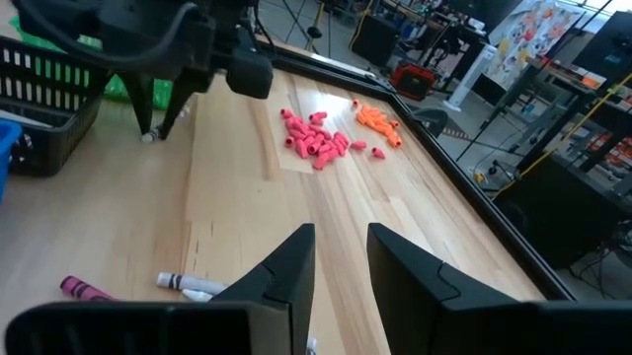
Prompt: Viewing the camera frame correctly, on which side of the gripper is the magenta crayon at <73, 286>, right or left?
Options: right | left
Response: left

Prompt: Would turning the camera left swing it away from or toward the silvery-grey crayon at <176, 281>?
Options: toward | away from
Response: toward

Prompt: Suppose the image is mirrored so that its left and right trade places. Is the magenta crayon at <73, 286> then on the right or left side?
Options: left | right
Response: right

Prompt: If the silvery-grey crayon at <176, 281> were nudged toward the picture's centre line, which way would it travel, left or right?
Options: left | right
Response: right

